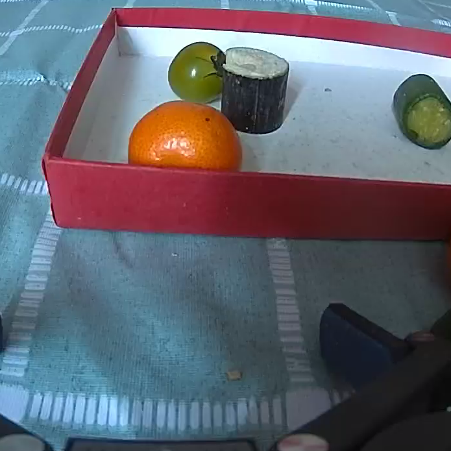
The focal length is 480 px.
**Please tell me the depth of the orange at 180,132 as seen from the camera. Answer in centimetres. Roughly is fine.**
About 17 centimetres

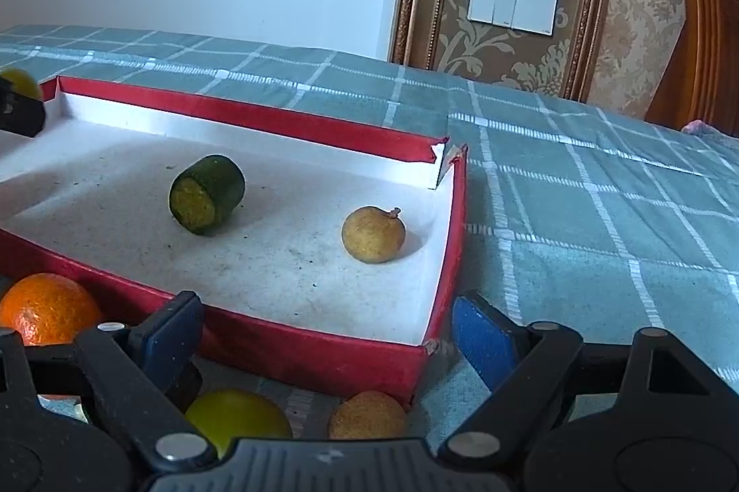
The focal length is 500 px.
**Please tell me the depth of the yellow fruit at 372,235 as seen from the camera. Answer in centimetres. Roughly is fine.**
About 23 centimetres

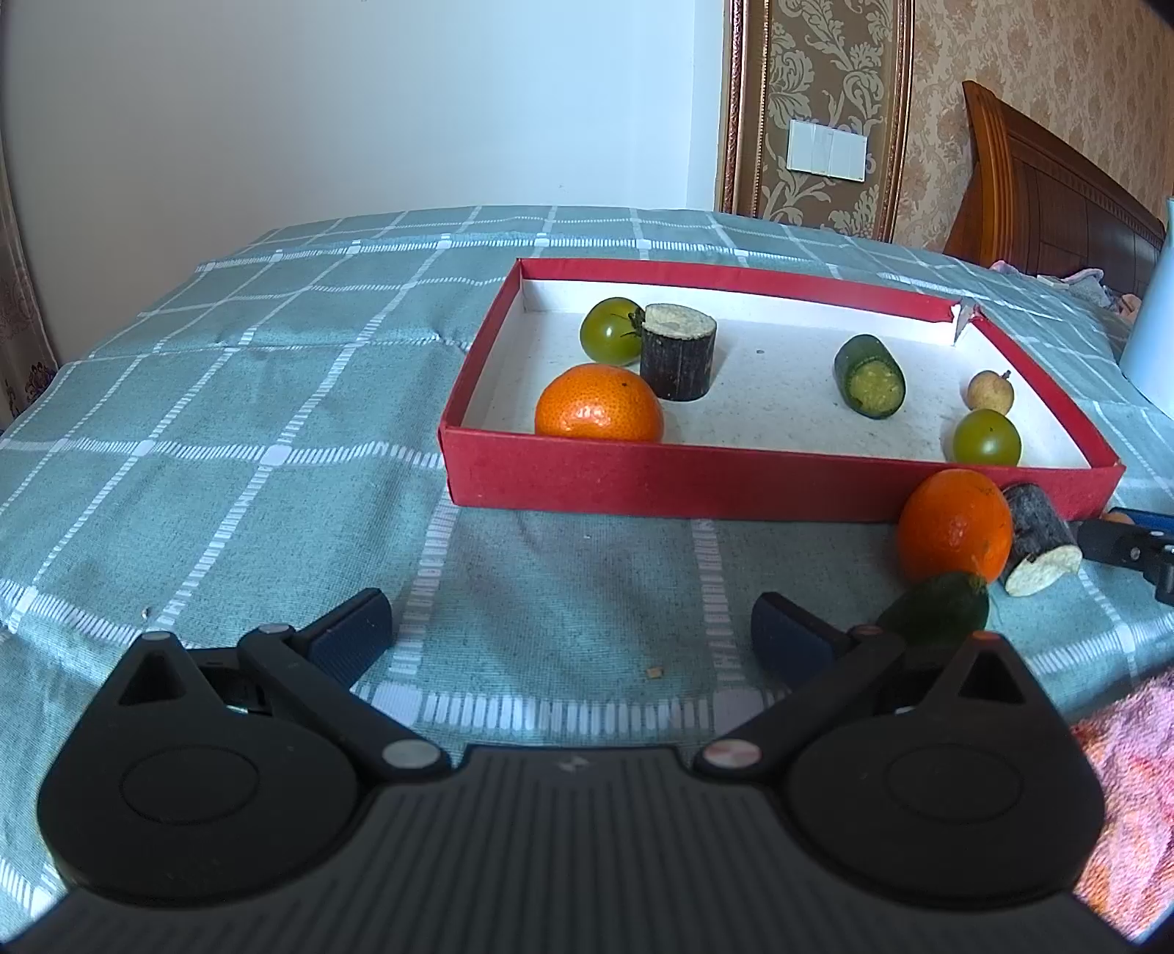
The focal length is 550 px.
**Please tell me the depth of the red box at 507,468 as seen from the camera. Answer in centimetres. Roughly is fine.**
About 17 centimetres

